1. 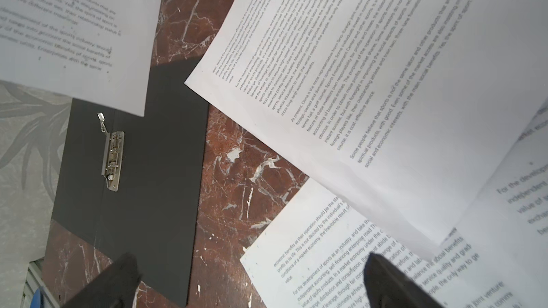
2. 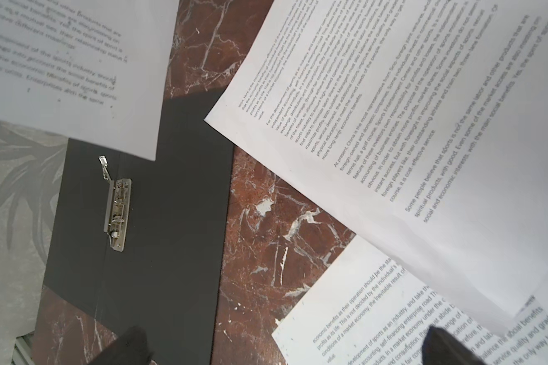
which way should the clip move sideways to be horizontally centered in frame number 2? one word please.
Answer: right
